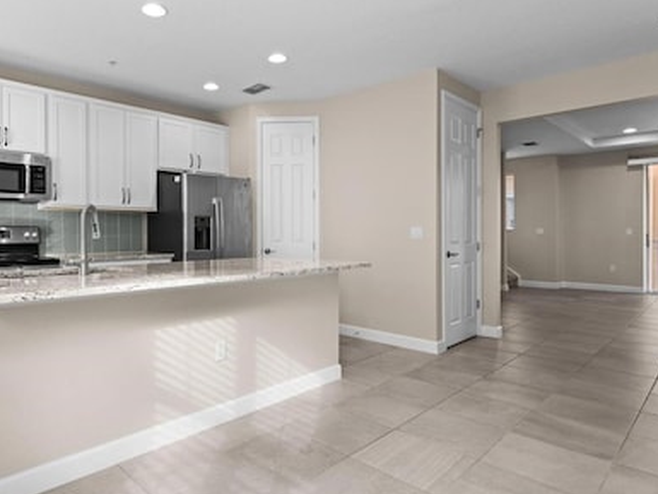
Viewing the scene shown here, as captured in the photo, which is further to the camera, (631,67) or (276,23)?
(631,67)

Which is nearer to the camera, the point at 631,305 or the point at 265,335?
the point at 265,335

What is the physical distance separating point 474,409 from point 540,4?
100 inches

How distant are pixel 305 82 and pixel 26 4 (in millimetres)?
2494

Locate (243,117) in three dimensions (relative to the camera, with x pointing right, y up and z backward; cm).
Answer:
(-99, 148, -509)

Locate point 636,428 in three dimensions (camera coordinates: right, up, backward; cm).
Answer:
(167, -101, -301)

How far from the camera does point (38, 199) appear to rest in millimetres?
3469

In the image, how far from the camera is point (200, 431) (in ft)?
8.13

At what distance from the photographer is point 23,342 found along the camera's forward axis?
1.74m

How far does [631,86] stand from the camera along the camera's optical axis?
434cm

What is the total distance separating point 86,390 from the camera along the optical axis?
1982mm

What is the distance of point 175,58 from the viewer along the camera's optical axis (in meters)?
3.56

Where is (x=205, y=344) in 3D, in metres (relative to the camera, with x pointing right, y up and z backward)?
(-0.71, -0.55, -2.54)

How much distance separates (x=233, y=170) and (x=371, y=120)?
1.64 meters

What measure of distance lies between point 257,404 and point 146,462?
85cm

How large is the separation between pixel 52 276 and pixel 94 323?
1.40 feet

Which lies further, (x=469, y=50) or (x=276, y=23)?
(x=469, y=50)

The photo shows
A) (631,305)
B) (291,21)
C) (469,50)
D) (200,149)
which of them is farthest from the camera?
(631,305)

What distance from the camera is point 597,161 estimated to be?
30.4 feet

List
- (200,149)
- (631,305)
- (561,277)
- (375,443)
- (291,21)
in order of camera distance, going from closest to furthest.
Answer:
1. (375,443)
2. (291,21)
3. (200,149)
4. (631,305)
5. (561,277)

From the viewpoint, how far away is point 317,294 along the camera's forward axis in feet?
11.0

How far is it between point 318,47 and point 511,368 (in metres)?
2.97

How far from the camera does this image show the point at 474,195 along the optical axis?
5050mm
